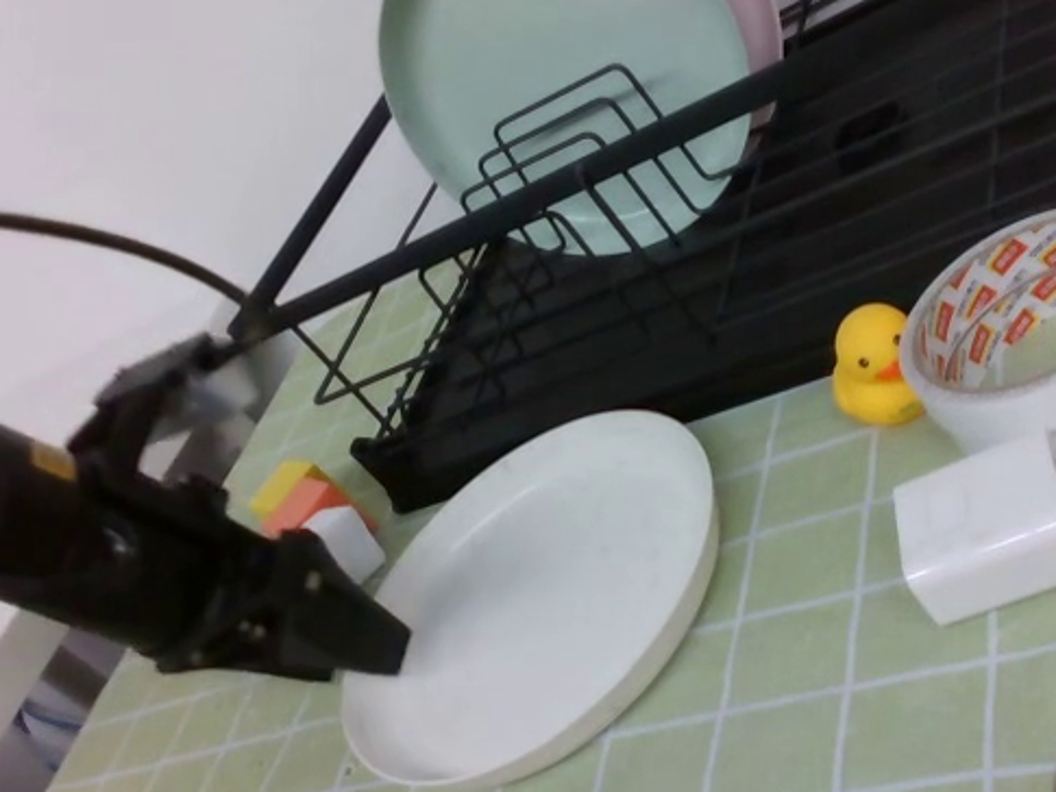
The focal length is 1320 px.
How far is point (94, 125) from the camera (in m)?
0.899
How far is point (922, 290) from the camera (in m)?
0.501
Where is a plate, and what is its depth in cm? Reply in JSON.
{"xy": [549, 592], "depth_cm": 54.9}
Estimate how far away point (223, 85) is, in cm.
85.6
